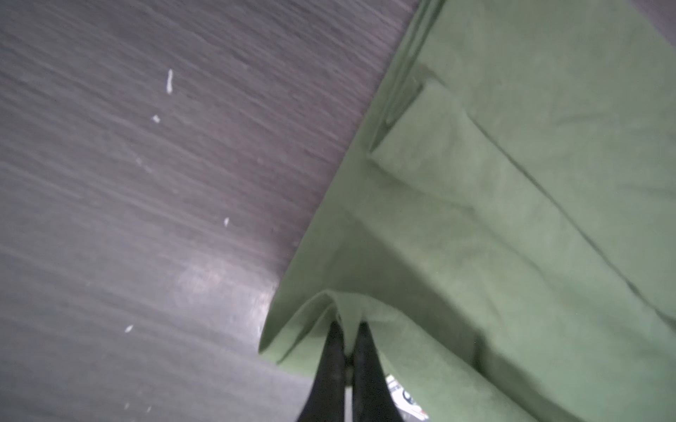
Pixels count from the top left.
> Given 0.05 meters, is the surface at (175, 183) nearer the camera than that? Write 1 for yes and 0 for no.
0
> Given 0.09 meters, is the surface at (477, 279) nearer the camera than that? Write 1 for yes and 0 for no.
0
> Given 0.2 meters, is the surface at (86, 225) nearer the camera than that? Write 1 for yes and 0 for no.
1
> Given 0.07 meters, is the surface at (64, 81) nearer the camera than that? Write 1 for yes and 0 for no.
0
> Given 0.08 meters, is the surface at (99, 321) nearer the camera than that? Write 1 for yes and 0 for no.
0
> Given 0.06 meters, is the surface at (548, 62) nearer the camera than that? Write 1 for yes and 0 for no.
0
